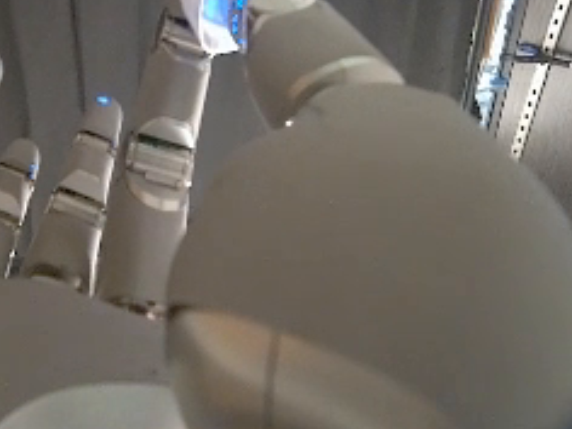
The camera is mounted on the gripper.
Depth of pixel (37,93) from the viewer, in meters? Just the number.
0.674
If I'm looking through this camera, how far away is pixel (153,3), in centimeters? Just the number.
72.5
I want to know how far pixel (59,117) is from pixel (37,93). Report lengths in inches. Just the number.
1.8
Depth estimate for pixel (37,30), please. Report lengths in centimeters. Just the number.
63.8
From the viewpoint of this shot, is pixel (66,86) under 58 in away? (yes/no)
Yes
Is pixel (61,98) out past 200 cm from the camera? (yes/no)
No
